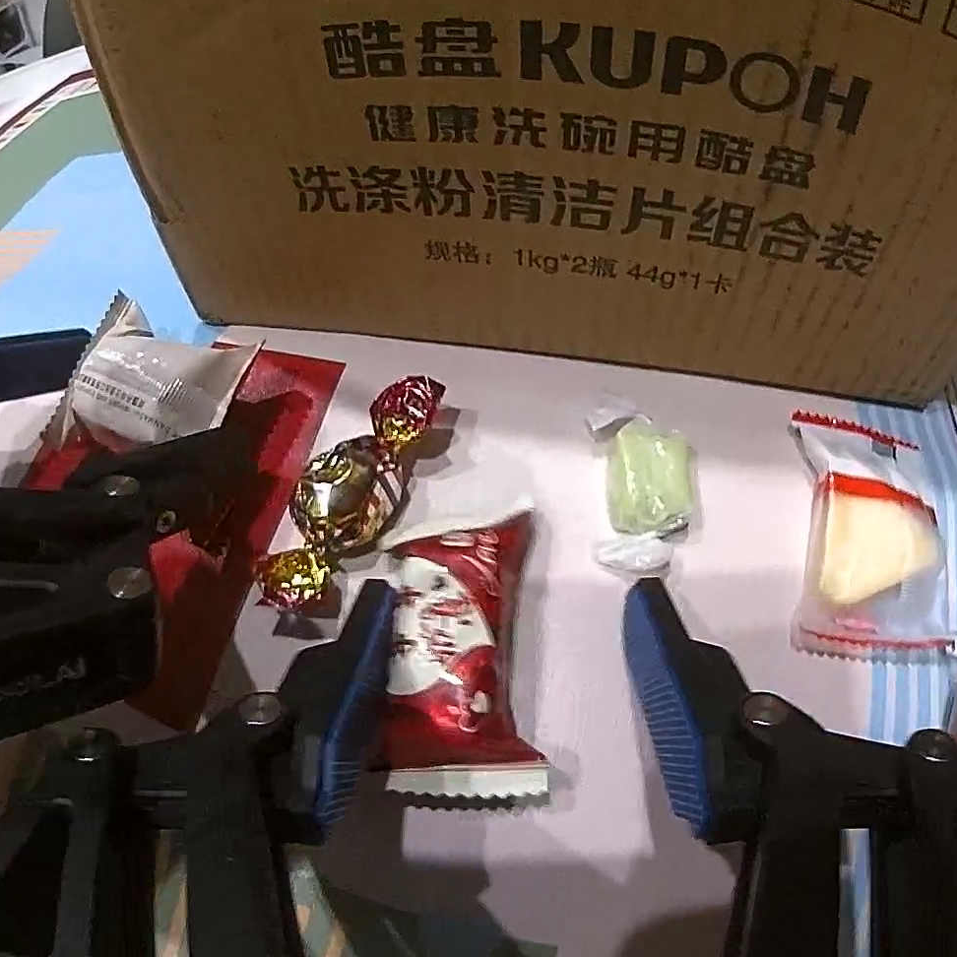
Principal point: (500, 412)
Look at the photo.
### Estimate the camera-relative 3D coordinates of the red-white pack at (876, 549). Units: centimeters. Axes: x right, y down, z forward.
(8.3, 2.7, 11.8)

### Could you estimate the x, y, z coordinates of the pale green candy relative to the camera? I'd like them in centimeters, and the axes are x right, y down, z forward.
(3.1, 0.8, 13.2)

